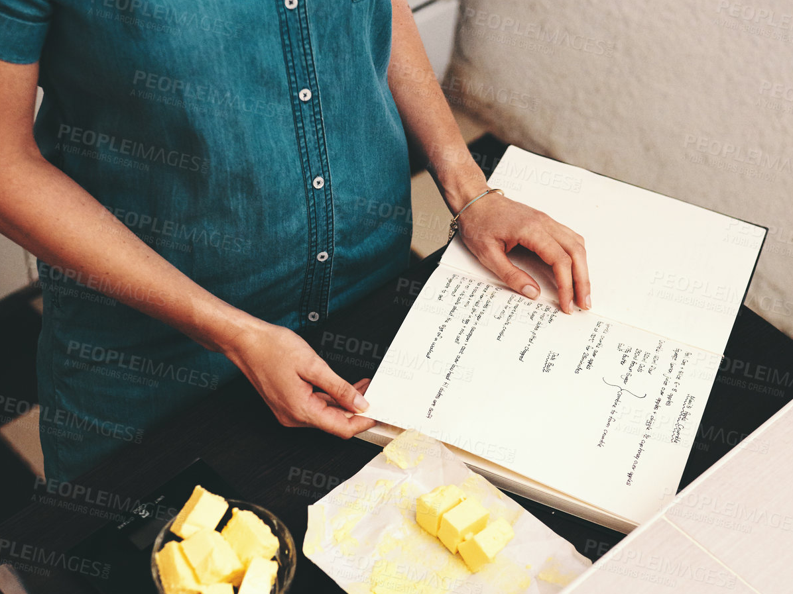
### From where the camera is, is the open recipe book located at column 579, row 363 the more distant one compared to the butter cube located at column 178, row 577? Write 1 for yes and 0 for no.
1

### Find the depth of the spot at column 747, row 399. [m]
1.191

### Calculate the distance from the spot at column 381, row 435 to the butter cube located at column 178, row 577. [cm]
22.8

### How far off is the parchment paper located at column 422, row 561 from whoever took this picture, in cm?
105.9

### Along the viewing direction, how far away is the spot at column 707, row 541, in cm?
98.5

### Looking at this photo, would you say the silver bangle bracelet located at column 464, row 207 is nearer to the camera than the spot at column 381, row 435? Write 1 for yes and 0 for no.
0

